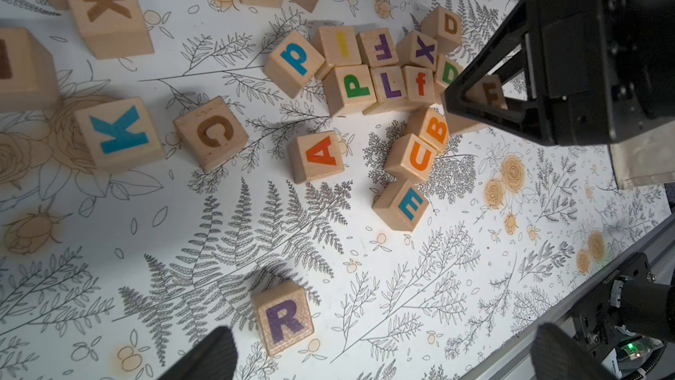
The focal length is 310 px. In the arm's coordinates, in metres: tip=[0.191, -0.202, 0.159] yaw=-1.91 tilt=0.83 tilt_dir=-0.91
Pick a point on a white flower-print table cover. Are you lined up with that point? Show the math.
White flower-print table cover: at (95, 268)
Where the gripper would land if lowered vertically: (277, 277)
Offset right in the image ~ -0.100 m
Offset up in the image ~ 0.011 m
Image right, in the arm's axes = (cos(yaw), sin(yaw)) = (cos(-1.91), sin(-1.91)) = (-0.333, -0.943)
Image up, in the arm's axes = (-sin(yaw), cos(yaw)) = (0.943, -0.333)
Move = offset right * image right + offset up * image up = -0.100 * (-0.333, -0.943) + 0.011 * (0.943, -0.333) = (0.044, 0.091) m
Target = tip + move = (0.191, -0.202) + (0.044, 0.091) = (0.235, -0.111) m
Length of the move = sqrt(0.044**2 + 0.091**2) = 0.101 m
Lined up (within 0.02 m)? 0.101 >= 0.02, so no
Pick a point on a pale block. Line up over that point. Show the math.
Pale block: at (210, 129)
Where the gripper would land if lowered vertically: (277, 277)
Offset right in the image ~ -0.051 m
Offset up in the image ~ 0.086 m
Image right, in the arm's axes = (cos(yaw), sin(yaw)) = (cos(-1.91), sin(-1.91)) = (-0.333, -0.943)
Image up, in the arm's axes = (-sin(yaw), cos(yaw)) = (0.943, -0.333)
Move = offset right * image right + offset up * image up = -0.051 * (-0.333, -0.943) + 0.086 * (0.943, -0.333) = (0.098, 0.019) m
Target = tip + move = (0.191, -0.202) + (0.098, 0.019) = (0.289, -0.183) m
Length of the move = sqrt(0.098**2 + 0.019**2) = 0.100 m
Lined up to begin with (within 0.02 m)? 0.100 >= 0.02, so no
